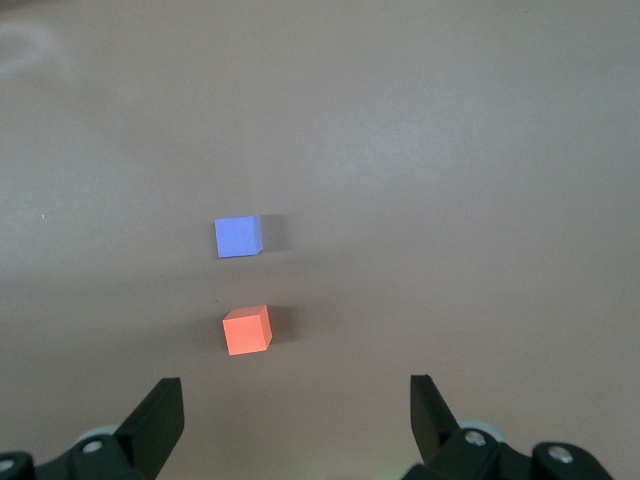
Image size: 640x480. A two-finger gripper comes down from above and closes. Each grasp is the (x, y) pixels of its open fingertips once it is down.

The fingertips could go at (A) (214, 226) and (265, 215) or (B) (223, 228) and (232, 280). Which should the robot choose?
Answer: A

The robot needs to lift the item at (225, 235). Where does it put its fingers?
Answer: [[221, 215], [255, 258]]

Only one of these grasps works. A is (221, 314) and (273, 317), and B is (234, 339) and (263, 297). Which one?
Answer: A

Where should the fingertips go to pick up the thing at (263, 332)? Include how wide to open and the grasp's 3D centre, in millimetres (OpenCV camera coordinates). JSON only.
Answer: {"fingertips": [[222, 313], [274, 323]], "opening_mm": 89, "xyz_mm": [-124, 130, 651]}

